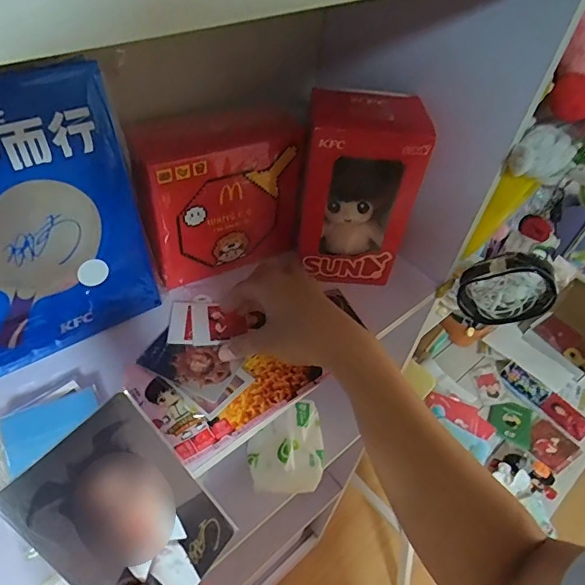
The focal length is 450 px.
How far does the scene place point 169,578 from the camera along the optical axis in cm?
18.2

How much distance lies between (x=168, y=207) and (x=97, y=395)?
0.557 feet

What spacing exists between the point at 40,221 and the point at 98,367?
0.137 meters

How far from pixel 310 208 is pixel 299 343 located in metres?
0.148

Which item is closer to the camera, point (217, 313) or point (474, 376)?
point (217, 313)

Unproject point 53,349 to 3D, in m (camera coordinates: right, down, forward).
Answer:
(-0.211, 0.051, 0.397)

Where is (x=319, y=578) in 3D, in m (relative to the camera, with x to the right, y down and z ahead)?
(0.074, 0.793, 1.246)

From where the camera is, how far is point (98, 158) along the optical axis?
344mm

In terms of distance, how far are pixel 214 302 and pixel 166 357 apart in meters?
0.080

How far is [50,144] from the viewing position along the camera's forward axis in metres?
0.318

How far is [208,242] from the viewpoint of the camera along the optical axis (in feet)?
1.480

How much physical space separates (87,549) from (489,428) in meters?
0.813

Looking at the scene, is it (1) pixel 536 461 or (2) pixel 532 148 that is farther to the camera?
(1) pixel 536 461

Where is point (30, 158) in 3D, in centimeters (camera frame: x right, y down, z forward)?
(-18.4, -9.4, 31.4)

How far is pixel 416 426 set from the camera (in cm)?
33.7

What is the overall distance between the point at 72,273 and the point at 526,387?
0.861m

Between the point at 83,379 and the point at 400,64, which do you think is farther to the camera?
the point at 400,64

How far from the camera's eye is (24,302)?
363mm

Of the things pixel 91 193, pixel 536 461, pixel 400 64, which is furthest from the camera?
pixel 536 461

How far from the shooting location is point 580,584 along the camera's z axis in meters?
0.290

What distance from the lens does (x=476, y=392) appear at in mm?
917

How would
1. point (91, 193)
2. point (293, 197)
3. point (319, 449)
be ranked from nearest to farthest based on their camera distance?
point (91, 193), point (293, 197), point (319, 449)

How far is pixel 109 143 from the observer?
0.344 meters
